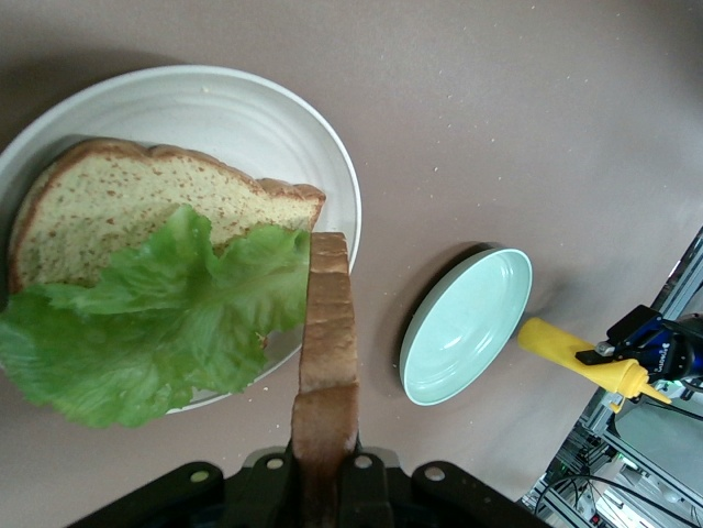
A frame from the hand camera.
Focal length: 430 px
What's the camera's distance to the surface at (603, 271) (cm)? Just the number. 73.6
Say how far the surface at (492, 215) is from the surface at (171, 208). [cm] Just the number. 31.5
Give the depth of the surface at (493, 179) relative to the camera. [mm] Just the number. 395
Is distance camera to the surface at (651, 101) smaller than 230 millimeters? Nope
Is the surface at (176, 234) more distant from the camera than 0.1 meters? Yep
